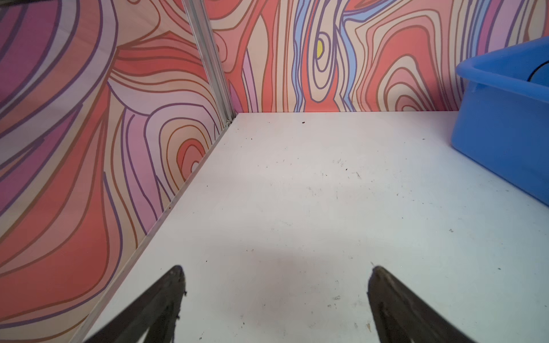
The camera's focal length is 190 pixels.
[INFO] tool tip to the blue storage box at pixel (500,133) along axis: 18.9 centimeters
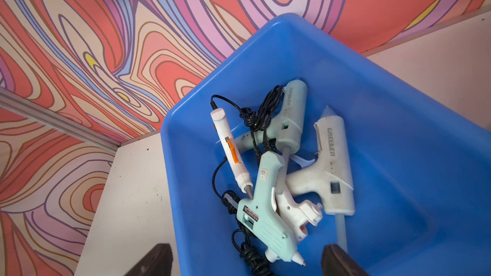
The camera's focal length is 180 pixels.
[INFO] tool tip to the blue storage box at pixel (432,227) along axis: 9.7 centimeters
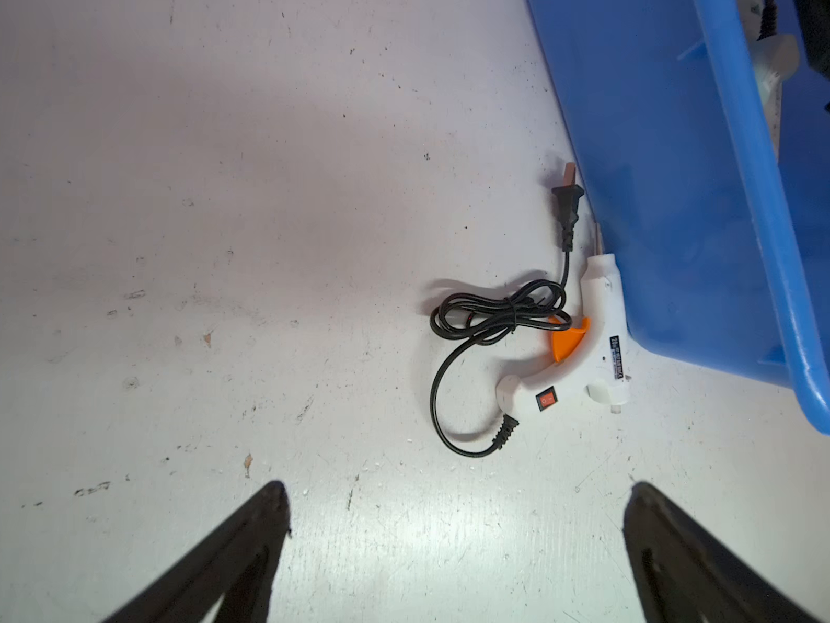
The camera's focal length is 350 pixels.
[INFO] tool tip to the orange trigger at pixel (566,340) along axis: 14.8 centimeters
